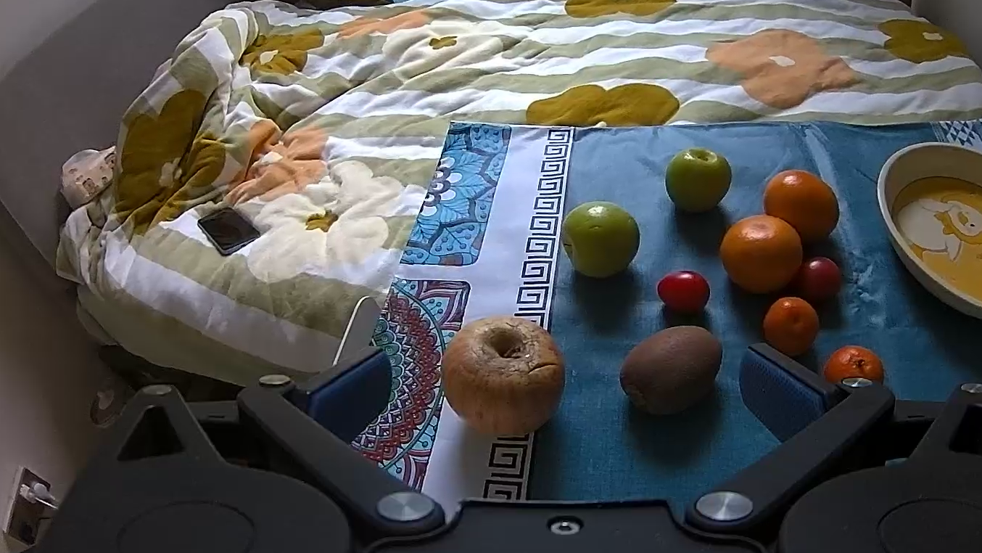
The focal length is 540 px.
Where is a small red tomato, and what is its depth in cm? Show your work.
Location: (681, 289)
Edge pixels: (657, 291), (709, 291)
Span in the image = 709 - 657 = 52 px
Real span ≈ 3.5 cm
Depth = focal length * real span / span in the image = 540 * 3.5 / 52 = 36.3 cm
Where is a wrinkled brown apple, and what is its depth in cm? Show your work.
Location: (503, 375)
Edge pixels: (442, 375), (563, 375)
Span in the image = 563 - 442 = 121 px
Real span ≈ 6.7 cm
Depth = focal length * real span / span in the image = 540 * 6.7 / 121 = 29.9 cm
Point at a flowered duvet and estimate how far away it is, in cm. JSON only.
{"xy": [306, 119], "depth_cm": 101.3}
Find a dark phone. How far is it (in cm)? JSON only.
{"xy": [230, 231], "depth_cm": 78.1}
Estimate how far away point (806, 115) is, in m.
0.837
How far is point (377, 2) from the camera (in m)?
1.553
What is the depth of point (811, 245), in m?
0.390
